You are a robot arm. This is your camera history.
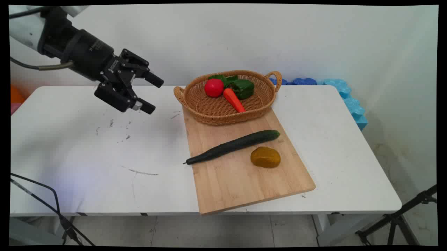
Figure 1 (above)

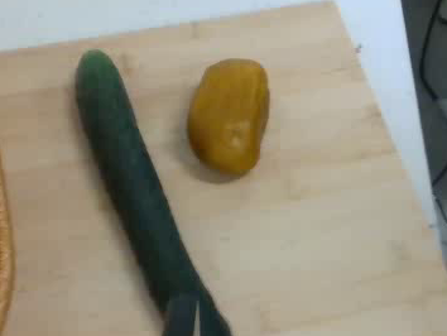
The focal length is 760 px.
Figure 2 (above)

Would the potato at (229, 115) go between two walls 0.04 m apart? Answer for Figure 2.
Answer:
no
